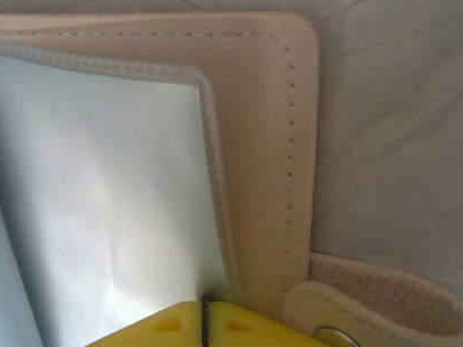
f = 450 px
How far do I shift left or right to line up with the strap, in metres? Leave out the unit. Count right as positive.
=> 0.03
